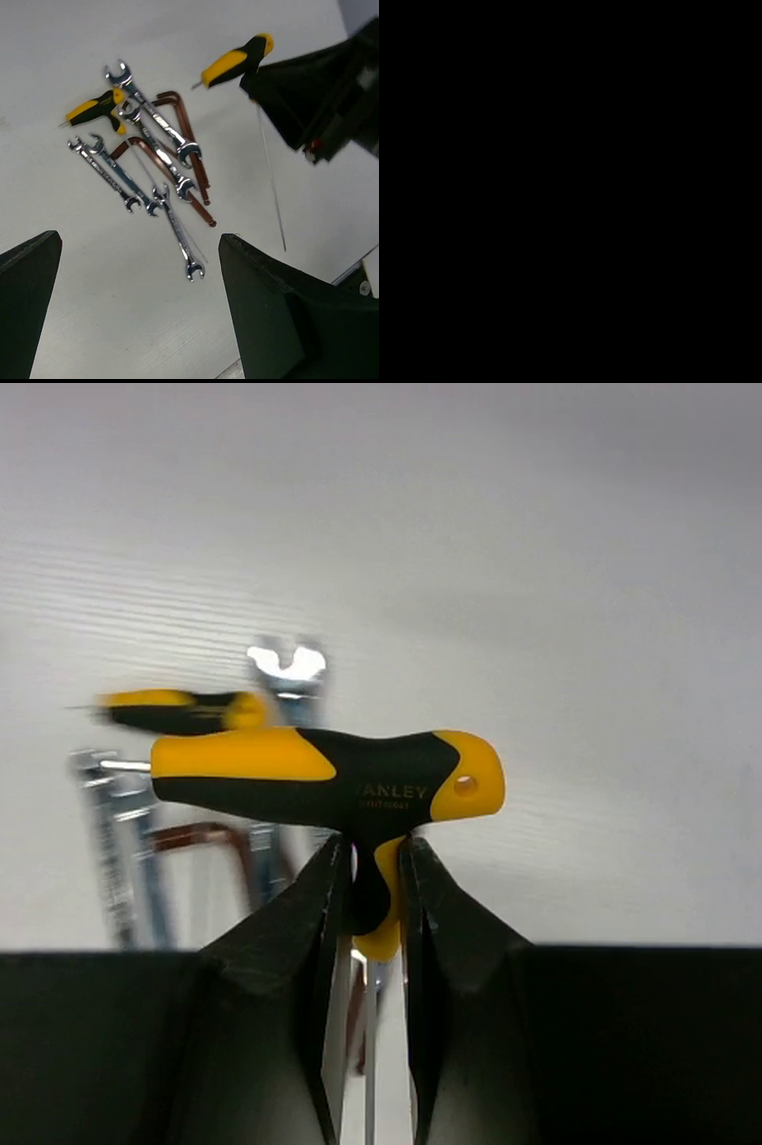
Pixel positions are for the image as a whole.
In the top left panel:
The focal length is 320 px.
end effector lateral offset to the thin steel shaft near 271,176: right by 19.3 cm
